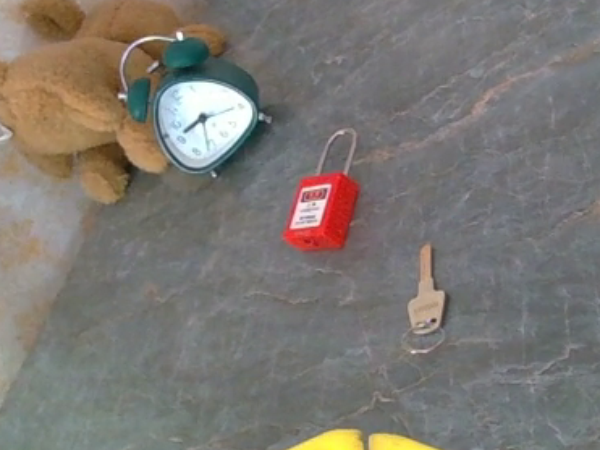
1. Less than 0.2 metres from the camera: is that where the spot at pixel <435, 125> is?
no
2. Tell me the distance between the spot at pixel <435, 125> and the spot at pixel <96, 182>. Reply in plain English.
A string stretched from the spot at pixel <435, 125> to the spot at pixel <96, 182> would measure 0.390 metres.
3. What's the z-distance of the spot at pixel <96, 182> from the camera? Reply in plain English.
Seen from the camera, the spot at pixel <96, 182> lies at a depth of 0.655 metres.
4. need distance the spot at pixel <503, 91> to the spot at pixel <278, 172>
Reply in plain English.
Between the spot at pixel <503, 91> and the spot at pixel <278, 172>, the distance is 0.189 metres.
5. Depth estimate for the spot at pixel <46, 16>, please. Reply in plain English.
The spot at pixel <46, 16> is at a depth of 0.703 metres.
